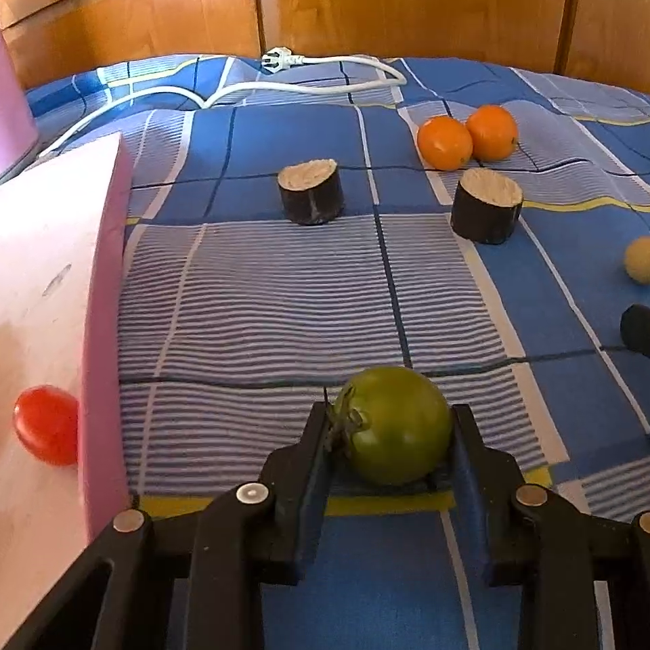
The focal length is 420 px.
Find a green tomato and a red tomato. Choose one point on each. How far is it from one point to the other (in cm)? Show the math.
Green tomato: pixel (395, 424), depth ≈ 10.1 cm
Red tomato: pixel (47, 424), depth ≈ 9.3 cm
Gap across the image ≈ 10.8 cm
Depth gap = 10.1 − 9.3 = 0.8 cm
Straight-line distance = √(gap across the image² + depth gap²) = √(10.8² + 0.8²) = 10.8 cm
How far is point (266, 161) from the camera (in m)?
0.254
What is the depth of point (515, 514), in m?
0.074
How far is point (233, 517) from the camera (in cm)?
7.0
